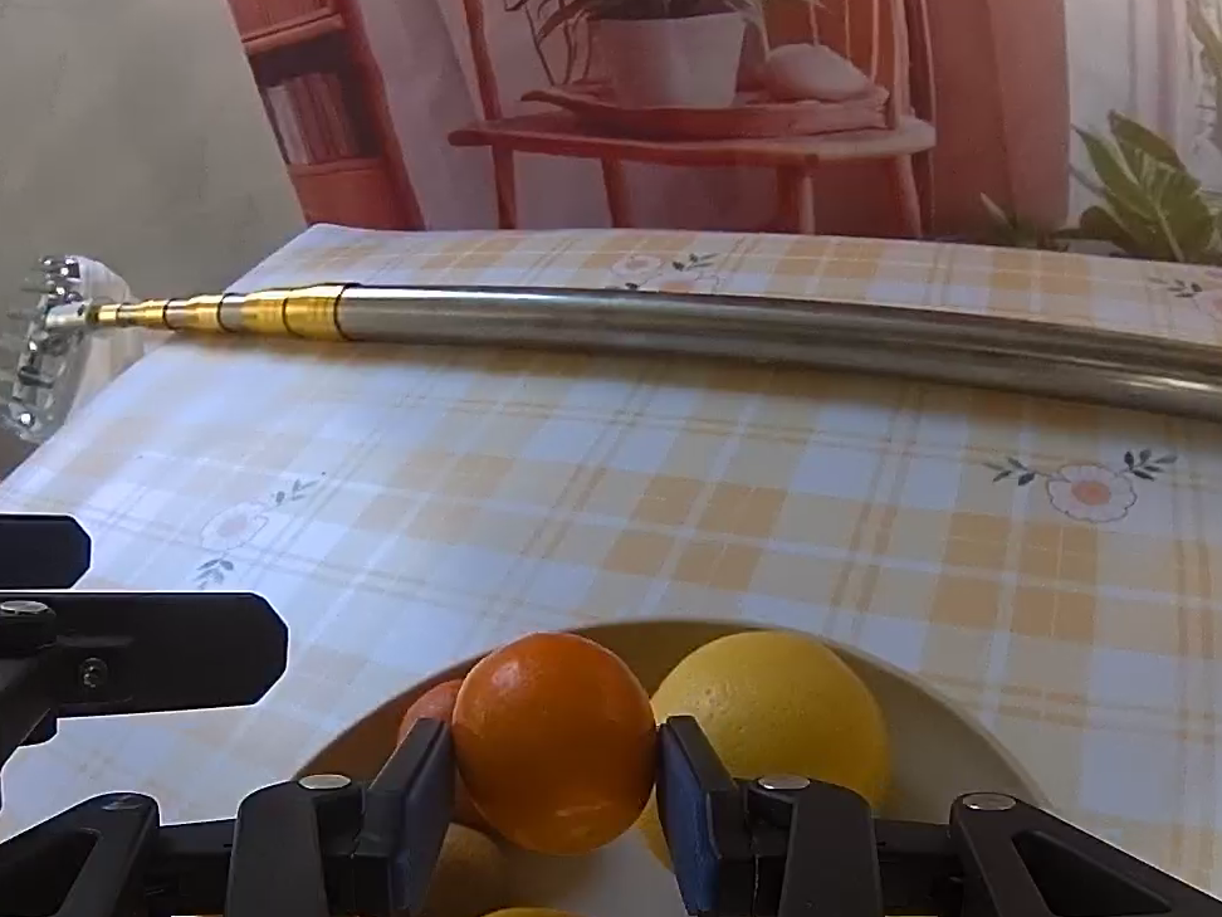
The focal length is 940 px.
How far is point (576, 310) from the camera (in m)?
0.40
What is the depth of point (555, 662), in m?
0.14
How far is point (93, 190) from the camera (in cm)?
117.1
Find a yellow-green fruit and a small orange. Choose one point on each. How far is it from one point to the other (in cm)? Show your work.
Yellow-green fruit: pixel (776, 700), depth: about 18.0 cm
Small orange: pixel (552, 722), depth: about 13.1 cm
Difference in the image plane: about 4.4 cm
Depth difference = 18.0 - 13.1 = 4.9 cm
Straight-line distance = sqrt(difference in the image plane^2 + depth difference^2) = sqrt(4.4^2 + 4.9^2) = 6.6 cm
